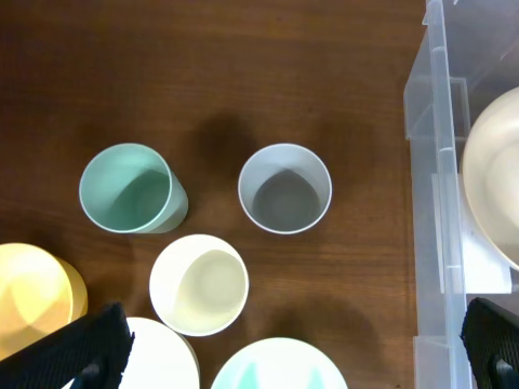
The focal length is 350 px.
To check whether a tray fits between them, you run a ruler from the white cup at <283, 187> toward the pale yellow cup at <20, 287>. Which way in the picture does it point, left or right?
left
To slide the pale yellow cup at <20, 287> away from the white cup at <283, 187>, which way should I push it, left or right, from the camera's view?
left
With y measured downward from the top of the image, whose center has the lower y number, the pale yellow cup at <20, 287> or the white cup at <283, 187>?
the white cup
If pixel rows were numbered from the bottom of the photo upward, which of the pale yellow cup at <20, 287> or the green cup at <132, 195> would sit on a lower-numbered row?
the pale yellow cup
